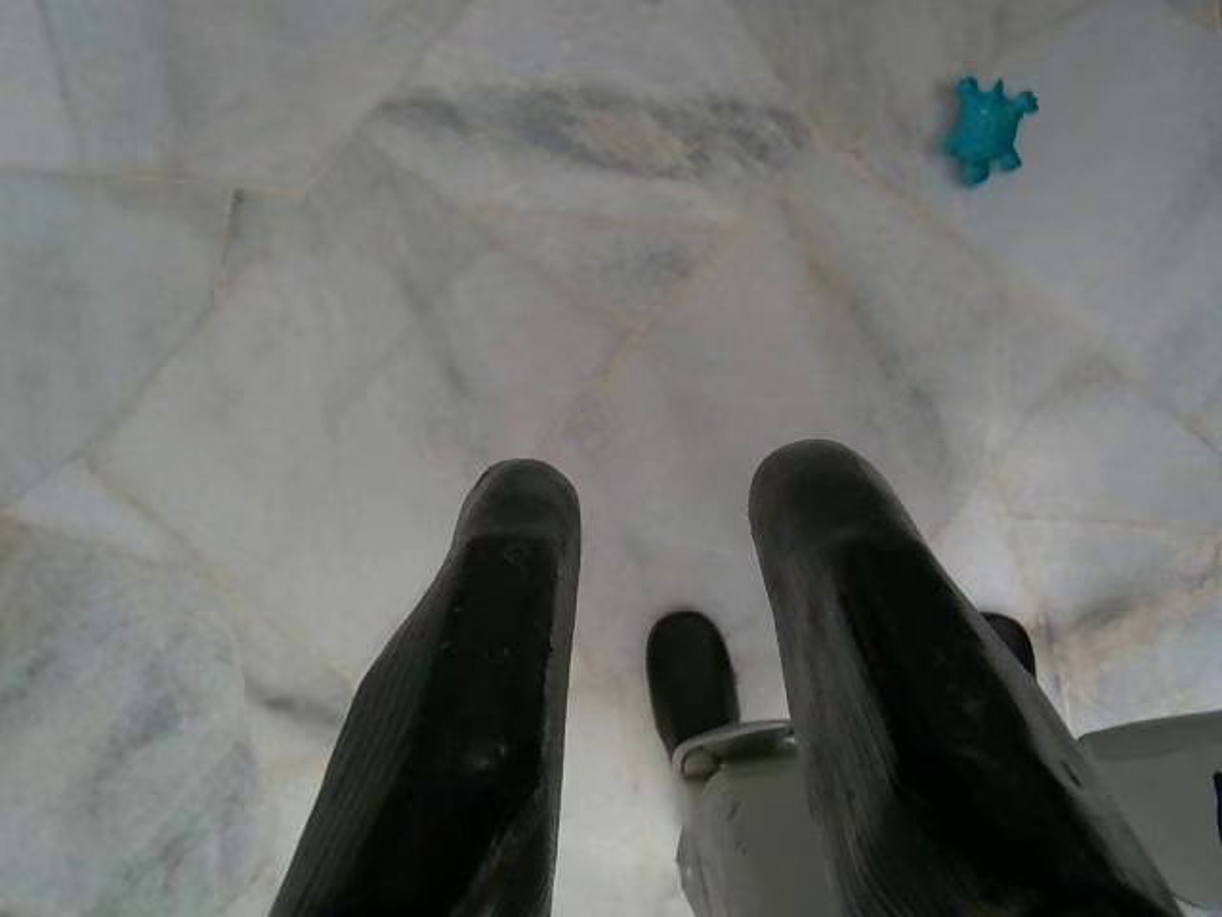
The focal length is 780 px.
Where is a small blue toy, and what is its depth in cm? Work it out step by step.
Pixel: (982, 142)
Edges: (981, 182), (1000, 81)
Size in the image = sqrt((1000 - 981)^2 + (182 - 81)^2) = 103 px
True size ≈ 8.7 cm
Distance from the camera = focal length * true size / size in the image = 780 * 8.7 / 103 = 65.9 cm
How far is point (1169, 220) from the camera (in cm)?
66.0
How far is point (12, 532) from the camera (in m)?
0.668
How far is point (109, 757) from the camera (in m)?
0.652
